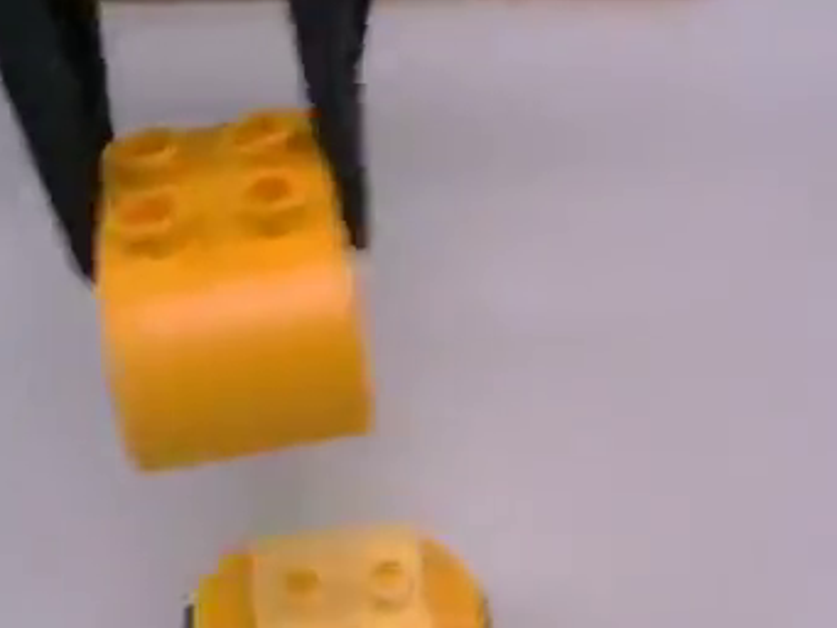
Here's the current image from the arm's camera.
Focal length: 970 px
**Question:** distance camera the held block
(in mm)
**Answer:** 119

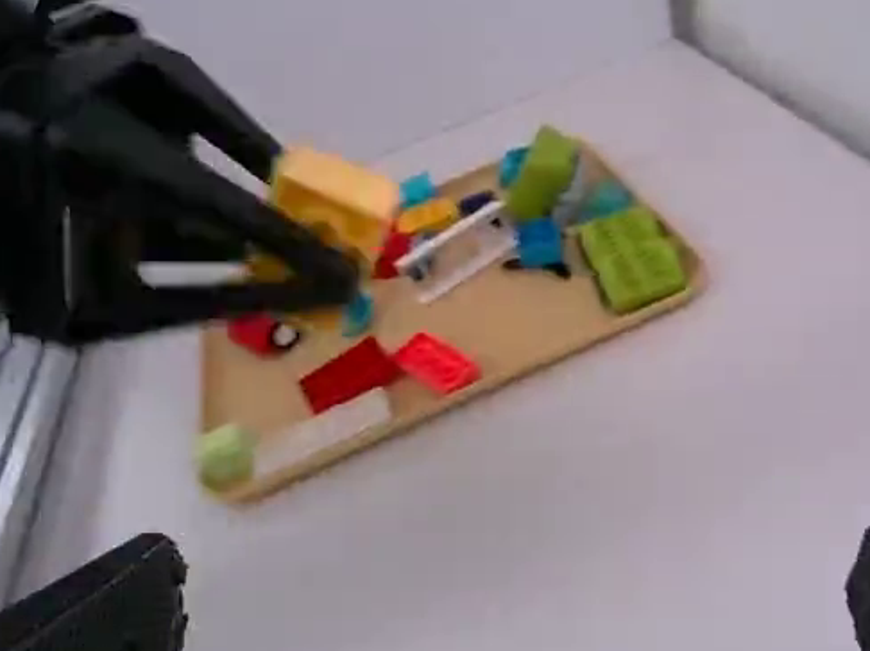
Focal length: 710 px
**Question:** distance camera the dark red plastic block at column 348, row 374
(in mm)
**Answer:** 492

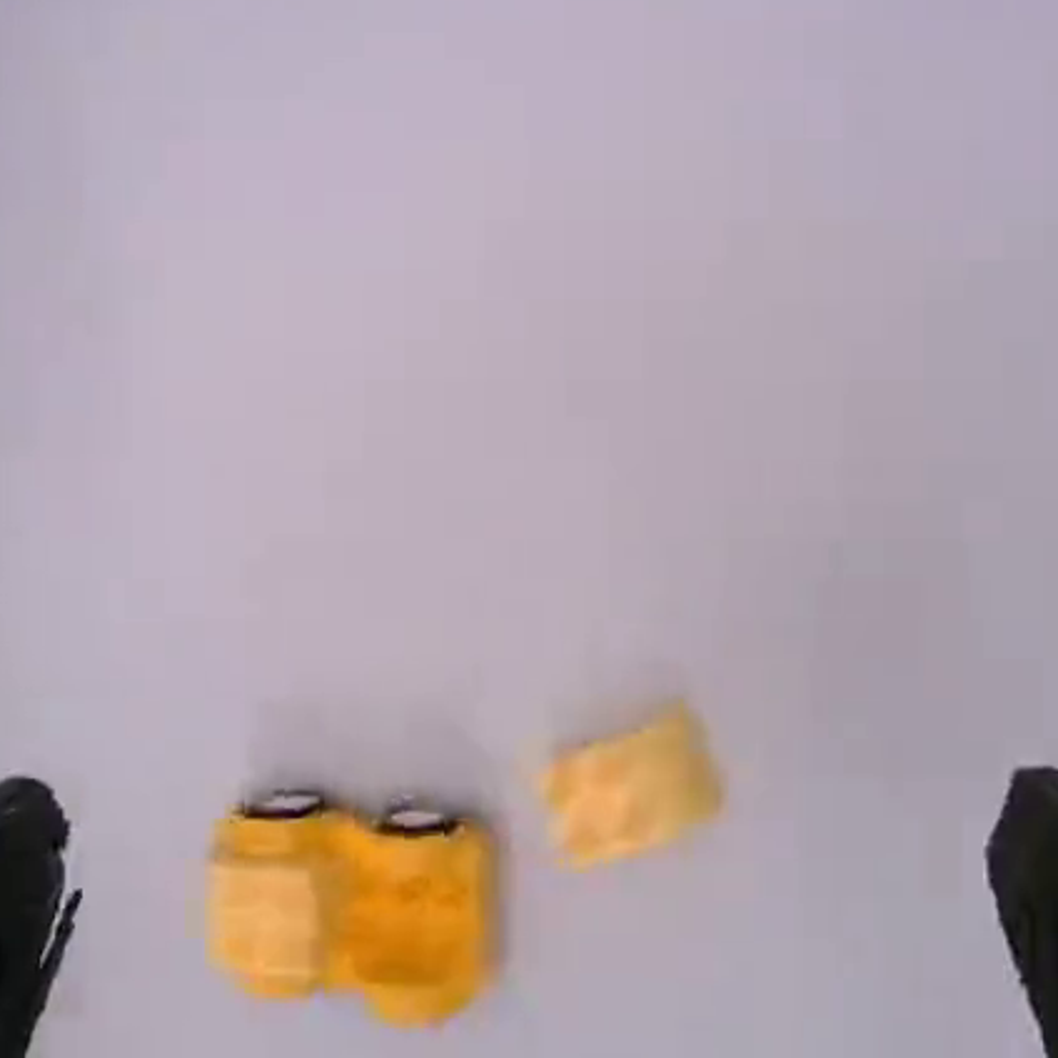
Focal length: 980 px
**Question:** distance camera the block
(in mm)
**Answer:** 287

